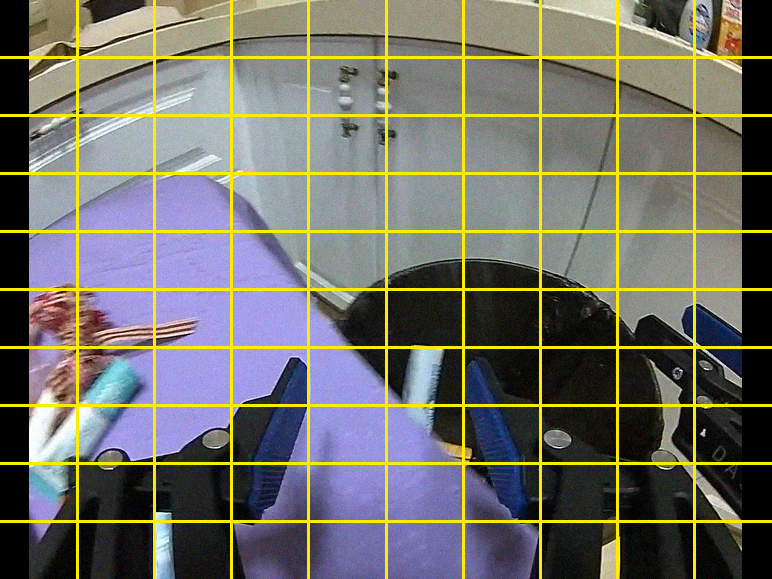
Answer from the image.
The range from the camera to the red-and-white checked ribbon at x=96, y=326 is 6.6 in.
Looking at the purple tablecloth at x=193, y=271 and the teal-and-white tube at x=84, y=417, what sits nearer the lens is the teal-and-white tube.
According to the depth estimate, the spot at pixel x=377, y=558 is 4.5 in from the camera.
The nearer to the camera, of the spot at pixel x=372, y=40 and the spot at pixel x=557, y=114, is the spot at pixel x=557, y=114.
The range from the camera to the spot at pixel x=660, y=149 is 11.8 in.
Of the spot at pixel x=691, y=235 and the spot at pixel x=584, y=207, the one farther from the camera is the spot at pixel x=584, y=207.
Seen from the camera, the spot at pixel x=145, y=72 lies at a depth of 20.5 in.
